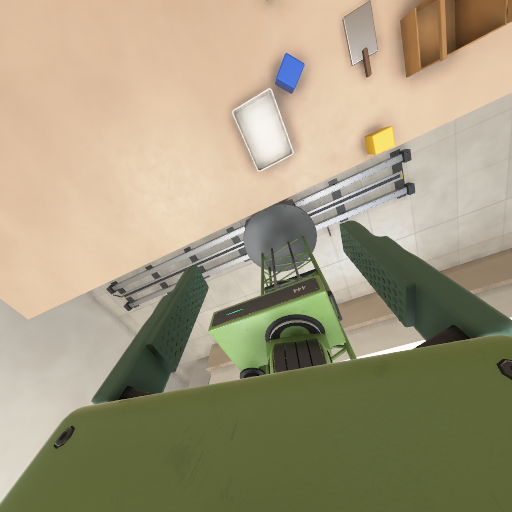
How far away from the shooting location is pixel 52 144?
580mm

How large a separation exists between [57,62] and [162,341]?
0.80 metres

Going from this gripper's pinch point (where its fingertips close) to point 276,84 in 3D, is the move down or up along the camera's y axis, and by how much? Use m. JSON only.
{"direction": "up", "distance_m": 0.428}

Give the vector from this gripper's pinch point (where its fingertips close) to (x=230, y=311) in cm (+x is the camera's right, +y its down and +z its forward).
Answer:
(-8.6, 16.7, 45.9)

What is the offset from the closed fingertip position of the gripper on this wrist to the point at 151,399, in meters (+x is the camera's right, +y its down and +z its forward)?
(-0.035, 0.034, -0.096)

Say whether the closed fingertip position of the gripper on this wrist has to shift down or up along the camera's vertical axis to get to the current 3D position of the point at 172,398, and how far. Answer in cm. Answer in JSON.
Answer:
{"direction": "down", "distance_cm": 3.2}

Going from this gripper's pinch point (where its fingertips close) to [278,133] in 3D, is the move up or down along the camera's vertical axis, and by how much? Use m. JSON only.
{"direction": "up", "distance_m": 0.340}

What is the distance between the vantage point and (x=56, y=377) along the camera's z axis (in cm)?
148.2

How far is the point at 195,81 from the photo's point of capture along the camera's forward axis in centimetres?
50.5

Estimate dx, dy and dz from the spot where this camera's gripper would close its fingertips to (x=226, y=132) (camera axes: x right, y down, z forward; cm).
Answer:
(-9.1, -34.6, 40.8)

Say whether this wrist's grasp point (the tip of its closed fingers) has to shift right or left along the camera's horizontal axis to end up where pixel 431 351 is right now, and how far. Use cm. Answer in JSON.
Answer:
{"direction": "right", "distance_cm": 2.6}

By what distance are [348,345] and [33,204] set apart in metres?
1.11

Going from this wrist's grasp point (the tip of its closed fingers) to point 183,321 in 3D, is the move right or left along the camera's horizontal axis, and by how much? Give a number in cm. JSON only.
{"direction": "left", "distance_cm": 5.1}

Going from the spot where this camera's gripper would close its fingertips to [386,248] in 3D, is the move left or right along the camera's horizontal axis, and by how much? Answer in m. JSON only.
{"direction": "right", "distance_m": 0.051}

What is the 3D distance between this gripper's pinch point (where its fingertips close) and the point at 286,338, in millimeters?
487

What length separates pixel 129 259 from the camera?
752 mm

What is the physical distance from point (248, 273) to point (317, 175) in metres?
1.26

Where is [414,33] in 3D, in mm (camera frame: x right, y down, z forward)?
(339, -476, 425)

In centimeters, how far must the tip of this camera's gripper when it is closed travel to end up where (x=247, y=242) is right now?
121.0

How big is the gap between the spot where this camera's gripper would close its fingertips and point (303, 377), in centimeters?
10.6
